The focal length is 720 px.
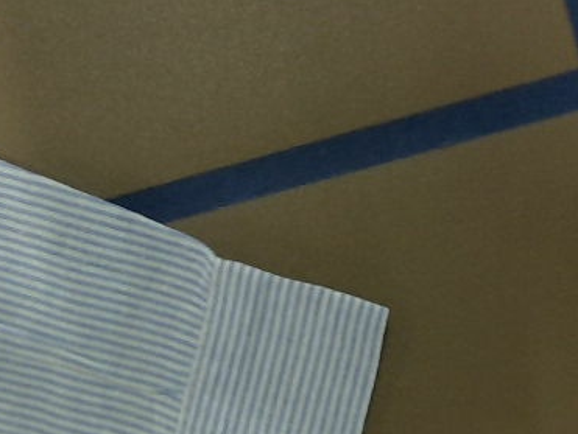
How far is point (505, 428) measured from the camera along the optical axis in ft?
0.60

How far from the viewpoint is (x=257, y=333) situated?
17.8cm

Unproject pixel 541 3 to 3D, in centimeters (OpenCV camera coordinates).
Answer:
(6.2, -5.3, 18.8)

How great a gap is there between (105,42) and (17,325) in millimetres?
77

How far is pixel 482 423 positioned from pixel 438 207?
5.5cm

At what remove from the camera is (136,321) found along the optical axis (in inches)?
7.07

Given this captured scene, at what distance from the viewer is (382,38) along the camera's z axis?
18.8 cm

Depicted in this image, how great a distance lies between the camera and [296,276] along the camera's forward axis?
18.5cm

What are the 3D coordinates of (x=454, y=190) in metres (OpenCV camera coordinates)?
(0.041, -0.006, 0.185)

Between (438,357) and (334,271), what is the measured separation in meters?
0.03

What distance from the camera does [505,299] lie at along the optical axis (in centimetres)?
18.4

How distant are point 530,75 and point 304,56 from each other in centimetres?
5.6

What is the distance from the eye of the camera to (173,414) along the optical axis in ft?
0.58

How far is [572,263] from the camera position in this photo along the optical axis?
184 mm

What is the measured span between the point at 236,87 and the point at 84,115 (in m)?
0.04

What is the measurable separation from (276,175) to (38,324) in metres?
0.07

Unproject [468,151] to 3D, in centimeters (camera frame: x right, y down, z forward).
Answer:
(4.5, -1.6, 18.6)

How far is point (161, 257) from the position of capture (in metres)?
0.18
